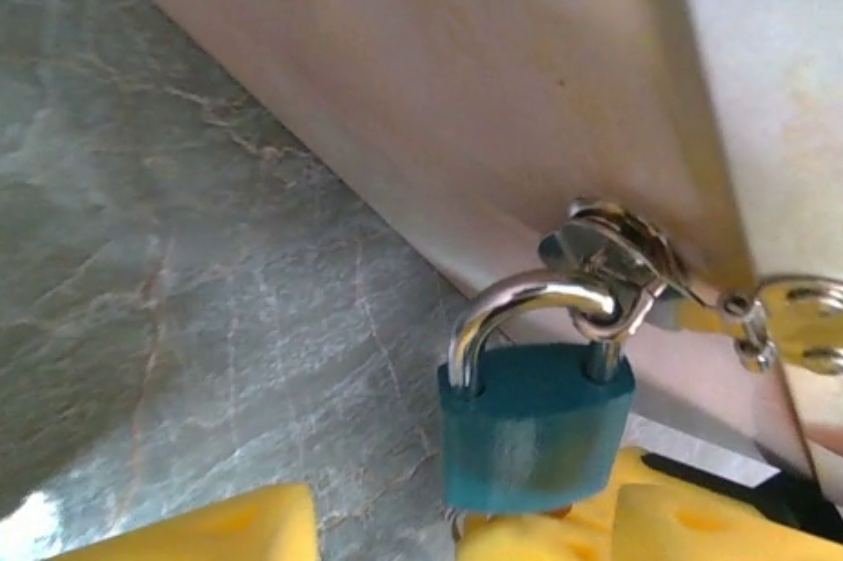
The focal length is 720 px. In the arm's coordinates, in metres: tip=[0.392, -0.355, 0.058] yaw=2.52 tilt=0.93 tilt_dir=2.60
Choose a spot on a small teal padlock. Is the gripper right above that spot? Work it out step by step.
Small teal padlock: pixel (536, 425)
Going straight down, the gripper lands at: (262, 411)
Offset right in the picture ≈ 0.012 m
Offset up in the picture ≈ 0.010 m
Picture right, in the arm's axes = (cos(yaw), sin(yaw)) = (cos(2.52), sin(2.52)) = (-0.813, 0.582)
Picture up, in the arm's axes = (-sin(yaw), cos(yaw)) = (-0.582, -0.813)
Move = offset right × picture right + offset up × picture up = 0.012 × (-0.813, 0.582) + 0.010 × (-0.582, -0.813) = (-0.016, -0.001) m
New position = tip + move = (0.392, -0.355) + (-0.016, -0.001) = (0.376, -0.356) m
Length of the move = √((-0.016)² + (-0.001)²) = 0.016 m
Lined up (within 0.02 m)? 0.016 < 0.02, so yes
